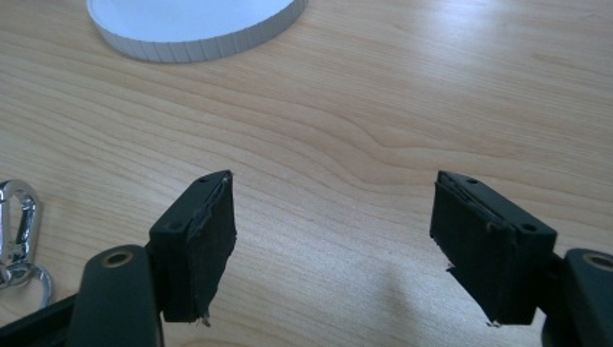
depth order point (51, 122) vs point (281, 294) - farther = Point (51, 122).
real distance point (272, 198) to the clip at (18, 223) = 11.6 cm.
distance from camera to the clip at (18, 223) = 14.3 cm.
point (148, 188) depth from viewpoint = 15.6 cm.
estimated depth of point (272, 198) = 15.1 cm.
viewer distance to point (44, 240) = 14.3 cm.
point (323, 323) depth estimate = 12.1 cm.
